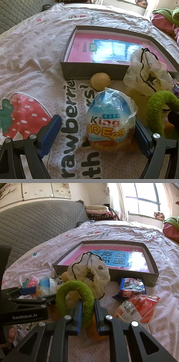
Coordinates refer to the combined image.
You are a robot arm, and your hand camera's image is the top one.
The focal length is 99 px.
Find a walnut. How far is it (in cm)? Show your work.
Location: (100, 81)
Opposite edges: (90, 86), (109, 76)
Apparent span = sqrt((109 - 90)^2 + (86 - 76)^2) = 21 px
Actual span ≈ 3.4 cm
Distance from the camera = focal length * actual span / apparent span = 99 * 3.4 / 21 = 16.0 cm
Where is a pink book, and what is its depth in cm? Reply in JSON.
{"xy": [84, 48], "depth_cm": 23.8}
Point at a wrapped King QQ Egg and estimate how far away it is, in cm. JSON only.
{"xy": [110, 121], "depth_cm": 7.8}
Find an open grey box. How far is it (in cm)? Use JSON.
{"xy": [87, 74], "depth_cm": 16.9}
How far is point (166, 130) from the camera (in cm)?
11.7
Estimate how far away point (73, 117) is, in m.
0.13
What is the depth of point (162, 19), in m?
0.59
